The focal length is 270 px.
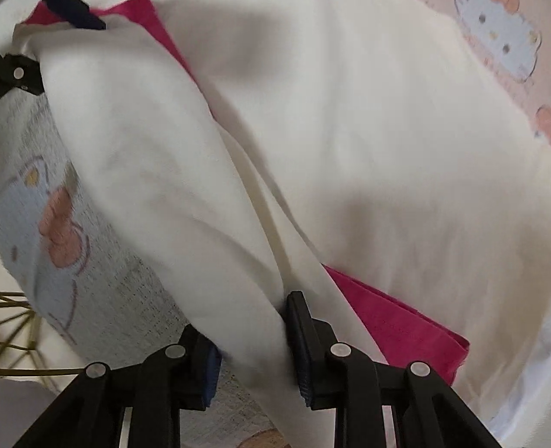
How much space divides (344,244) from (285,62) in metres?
0.11

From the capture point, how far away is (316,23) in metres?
0.16

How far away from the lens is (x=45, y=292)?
4.39 inches

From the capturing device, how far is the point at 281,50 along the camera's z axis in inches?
5.73

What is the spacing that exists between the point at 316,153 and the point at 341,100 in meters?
0.04

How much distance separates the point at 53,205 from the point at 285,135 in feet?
0.45

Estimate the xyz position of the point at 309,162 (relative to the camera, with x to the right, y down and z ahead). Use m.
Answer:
(0.017, -0.031, 0.134)

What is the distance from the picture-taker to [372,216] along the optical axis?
13.8 cm

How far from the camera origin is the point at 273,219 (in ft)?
0.42

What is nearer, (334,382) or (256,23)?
(334,382)

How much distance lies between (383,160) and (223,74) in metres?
0.10

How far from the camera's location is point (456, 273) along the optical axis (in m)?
0.15

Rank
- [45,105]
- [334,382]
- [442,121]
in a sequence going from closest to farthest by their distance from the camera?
[334,382] < [45,105] < [442,121]

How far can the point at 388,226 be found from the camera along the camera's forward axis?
14.0 cm

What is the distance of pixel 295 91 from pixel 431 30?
19.9cm

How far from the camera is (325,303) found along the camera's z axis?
0.13 metres

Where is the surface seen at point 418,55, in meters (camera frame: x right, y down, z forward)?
(0.125, -0.142, 0.171)

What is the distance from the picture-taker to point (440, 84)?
0.554 ft

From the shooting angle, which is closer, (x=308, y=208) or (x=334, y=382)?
(x=334, y=382)

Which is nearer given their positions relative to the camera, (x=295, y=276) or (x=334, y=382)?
(x=334, y=382)

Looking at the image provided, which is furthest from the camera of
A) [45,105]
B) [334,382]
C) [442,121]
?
[442,121]

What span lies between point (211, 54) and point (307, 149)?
84 millimetres

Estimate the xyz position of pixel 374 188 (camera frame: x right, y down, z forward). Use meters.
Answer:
(0.055, -0.019, 0.139)
